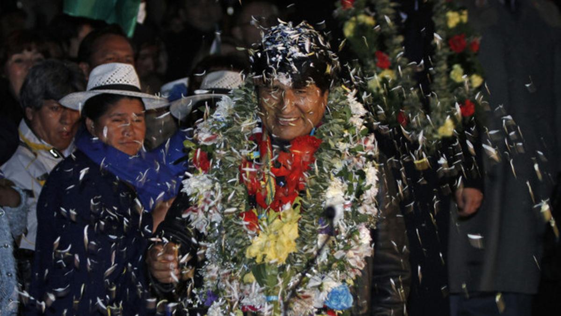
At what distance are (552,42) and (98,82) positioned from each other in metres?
3.10

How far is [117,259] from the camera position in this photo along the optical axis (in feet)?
17.6

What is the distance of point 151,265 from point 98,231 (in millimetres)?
840

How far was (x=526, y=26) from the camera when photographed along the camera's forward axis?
22.9 feet

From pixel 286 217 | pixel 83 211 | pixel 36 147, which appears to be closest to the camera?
pixel 286 217

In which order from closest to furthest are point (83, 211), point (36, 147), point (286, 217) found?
point (286, 217), point (83, 211), point (36, 147)

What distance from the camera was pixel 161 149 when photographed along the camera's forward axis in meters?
6.54

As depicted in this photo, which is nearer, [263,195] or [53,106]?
[263,195]

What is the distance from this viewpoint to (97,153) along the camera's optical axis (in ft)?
18.4

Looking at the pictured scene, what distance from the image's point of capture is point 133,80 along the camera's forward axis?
20.7 feet

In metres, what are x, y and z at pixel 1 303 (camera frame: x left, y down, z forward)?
(1.37, 0.71, 4.99)

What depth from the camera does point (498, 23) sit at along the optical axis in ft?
22.8

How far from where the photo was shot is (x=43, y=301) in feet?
17.5

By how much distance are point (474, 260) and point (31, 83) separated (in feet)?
10.2

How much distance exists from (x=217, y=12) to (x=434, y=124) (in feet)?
11.7

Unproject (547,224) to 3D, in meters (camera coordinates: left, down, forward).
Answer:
(-1.83, 0.45, 7.00)

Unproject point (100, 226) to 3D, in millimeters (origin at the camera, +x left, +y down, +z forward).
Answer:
(941, 357, 5340)

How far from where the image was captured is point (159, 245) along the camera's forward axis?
457cm

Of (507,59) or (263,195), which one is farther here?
(507,59)

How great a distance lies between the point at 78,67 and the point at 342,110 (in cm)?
255

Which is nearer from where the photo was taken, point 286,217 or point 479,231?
point 286,217

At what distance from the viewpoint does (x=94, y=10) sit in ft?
29.7

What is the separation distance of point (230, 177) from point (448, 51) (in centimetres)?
284
